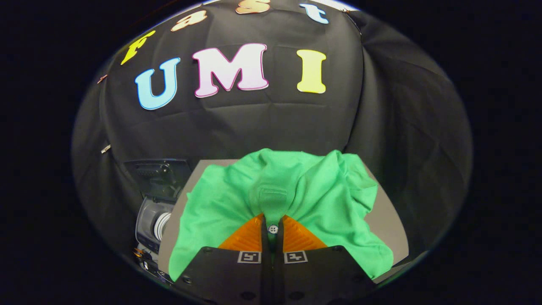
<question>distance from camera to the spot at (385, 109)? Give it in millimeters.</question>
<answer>507</answer>
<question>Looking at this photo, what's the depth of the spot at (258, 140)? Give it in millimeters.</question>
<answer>736</answer>
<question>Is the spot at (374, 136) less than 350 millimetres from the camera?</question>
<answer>No.</answer>
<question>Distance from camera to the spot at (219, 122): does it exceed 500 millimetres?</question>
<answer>Yes.</answer>
